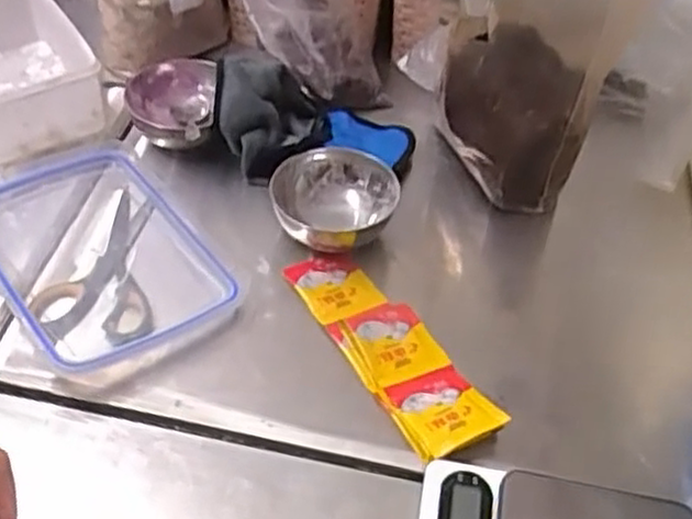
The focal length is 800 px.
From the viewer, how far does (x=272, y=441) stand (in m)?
0.574

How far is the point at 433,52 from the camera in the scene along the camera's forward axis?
83.9 cm

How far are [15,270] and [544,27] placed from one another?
0.558m

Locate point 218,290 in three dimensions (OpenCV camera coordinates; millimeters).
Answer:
(-110, 27, 665)

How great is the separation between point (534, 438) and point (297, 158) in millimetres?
307

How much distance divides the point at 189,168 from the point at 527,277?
1.117 ft

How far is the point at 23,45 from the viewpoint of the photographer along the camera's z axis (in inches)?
34.88

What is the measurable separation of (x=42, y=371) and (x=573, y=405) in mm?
406

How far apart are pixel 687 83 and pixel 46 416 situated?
61.2 cm

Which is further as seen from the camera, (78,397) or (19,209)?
(19,209)

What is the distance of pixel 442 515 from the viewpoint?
0.526 m

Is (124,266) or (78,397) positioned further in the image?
(124,266)

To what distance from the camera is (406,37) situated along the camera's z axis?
35.84 inches

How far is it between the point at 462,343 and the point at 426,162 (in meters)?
0.244

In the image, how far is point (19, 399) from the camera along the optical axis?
59.2 cm

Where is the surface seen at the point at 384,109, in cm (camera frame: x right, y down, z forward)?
(3.9, -15.9, 86.2)

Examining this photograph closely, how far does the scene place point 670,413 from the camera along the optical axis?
0.614 meters

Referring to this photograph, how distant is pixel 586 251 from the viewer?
73.6 centimetres

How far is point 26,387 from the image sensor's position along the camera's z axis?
596 mm

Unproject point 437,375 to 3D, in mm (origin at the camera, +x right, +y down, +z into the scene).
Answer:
(69, 90, 616)

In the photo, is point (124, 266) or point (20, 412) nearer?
point (20, 412)
